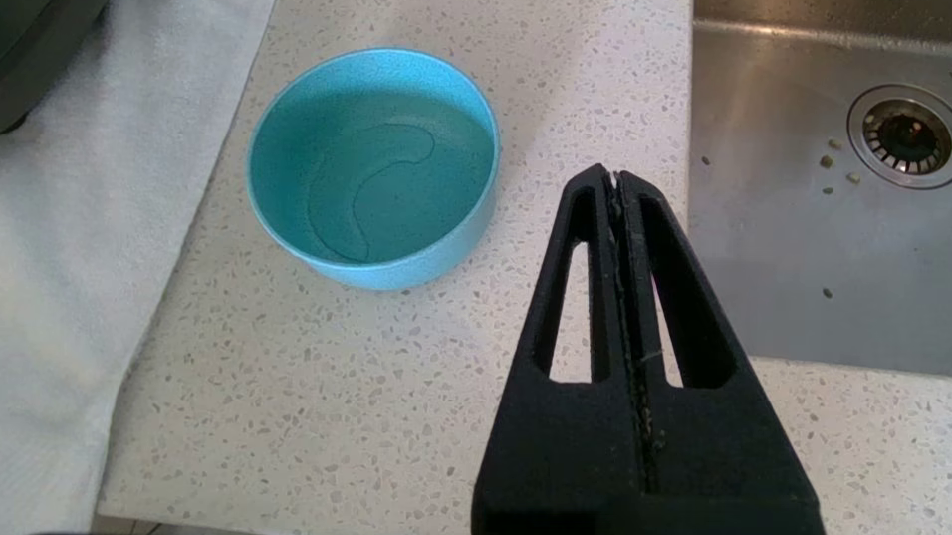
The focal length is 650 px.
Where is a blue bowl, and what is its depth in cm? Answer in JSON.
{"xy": [374, 147], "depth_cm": 33.7}
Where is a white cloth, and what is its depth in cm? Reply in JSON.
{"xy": [56, 209], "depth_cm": 32.8}
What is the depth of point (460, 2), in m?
0.397
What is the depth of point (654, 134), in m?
0.359
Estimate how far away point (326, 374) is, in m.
0.302
